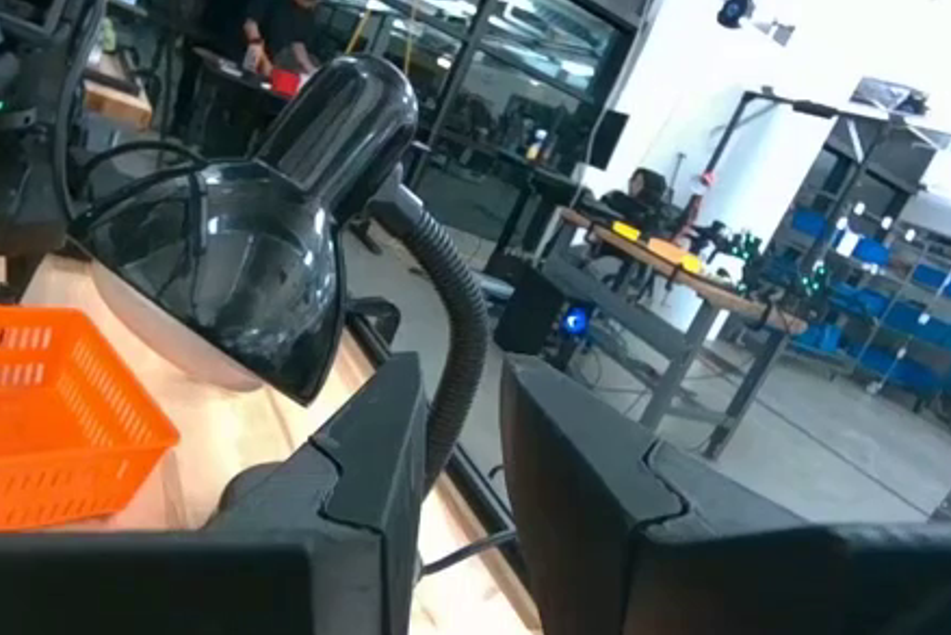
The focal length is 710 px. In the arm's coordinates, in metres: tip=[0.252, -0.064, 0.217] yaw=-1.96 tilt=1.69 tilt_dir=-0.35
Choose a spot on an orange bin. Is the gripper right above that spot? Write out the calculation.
Orange bin: pixel (44, 434)
Where the gripper would land: below the picture
Gap right in the picture ~ -0.159 m
Gap up in the picture ~ 0.283 m
Picture right, in the arm's axes = (cos(yaw), sin(yaw)) = (cos(-1.96), sin(-1.96)) = (-0.379, -0.925)
Picture up, in the arm's axes = (-sin(yaw), cos(yaw)) = (0.925, -0.379)
Move = gap right * picture right + gap up * picture up = -0.159 * (-0.379, -0.925) + 0.283 * (0.925, -0.379) = (0.322, 0.040) m
New position = tip + move = (0.252, -0.064) + (0.322, 0.040) = (0.574, -0.024) m
Length of the move = sqrt(0.322**2 + 0.040**2) = 0.324 m
Lined up (within 0.02 m)? 0.324 >= 0.02, so no
